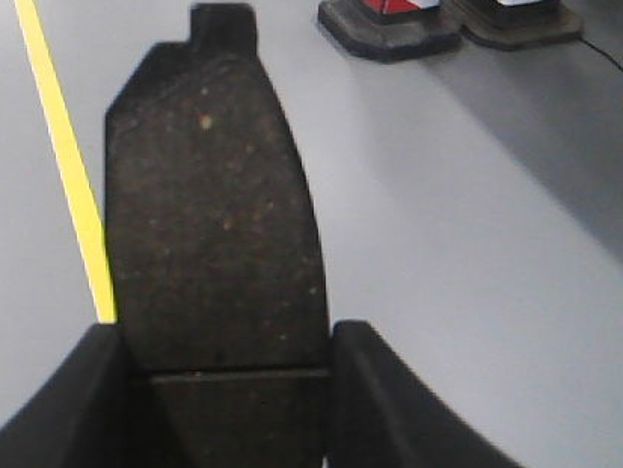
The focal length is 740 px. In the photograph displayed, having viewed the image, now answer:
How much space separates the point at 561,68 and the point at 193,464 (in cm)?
225.4

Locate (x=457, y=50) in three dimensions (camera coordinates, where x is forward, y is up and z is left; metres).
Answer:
(2.211, 0.539, -0.426)

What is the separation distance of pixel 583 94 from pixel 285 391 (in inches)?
84.57

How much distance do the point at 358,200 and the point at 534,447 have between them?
63.4cm

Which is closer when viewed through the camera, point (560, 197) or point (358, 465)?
point (358, 465)

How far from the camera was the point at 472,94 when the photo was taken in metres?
2.05

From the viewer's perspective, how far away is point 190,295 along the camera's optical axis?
0.12m

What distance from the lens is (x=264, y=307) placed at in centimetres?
12.1

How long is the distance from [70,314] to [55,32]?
1.07m

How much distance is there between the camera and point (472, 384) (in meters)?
1.36

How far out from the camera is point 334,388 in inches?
4.82

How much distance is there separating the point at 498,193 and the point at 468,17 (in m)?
0.79

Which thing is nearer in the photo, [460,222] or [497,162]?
[460,222]

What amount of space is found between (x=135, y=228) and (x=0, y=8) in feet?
7.62

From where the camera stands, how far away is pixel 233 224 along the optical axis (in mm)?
120

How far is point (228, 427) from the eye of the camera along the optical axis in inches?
4.85

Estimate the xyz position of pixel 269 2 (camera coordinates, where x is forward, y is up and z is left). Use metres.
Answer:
(2.332, 0.740, 0.133)

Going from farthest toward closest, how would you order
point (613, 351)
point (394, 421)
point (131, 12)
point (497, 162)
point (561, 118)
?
point (131, 12)
point (561, 118)
point (497, 162)
point (613, 351)
point (394, 421)

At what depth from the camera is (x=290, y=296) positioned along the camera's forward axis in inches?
4.78

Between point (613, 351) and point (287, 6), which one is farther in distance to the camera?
point (287, 6)

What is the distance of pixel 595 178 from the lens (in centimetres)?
183.2

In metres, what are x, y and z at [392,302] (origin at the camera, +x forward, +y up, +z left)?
(1.470, -0.131, -0.155)

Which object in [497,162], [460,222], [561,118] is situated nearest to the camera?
[460,222]
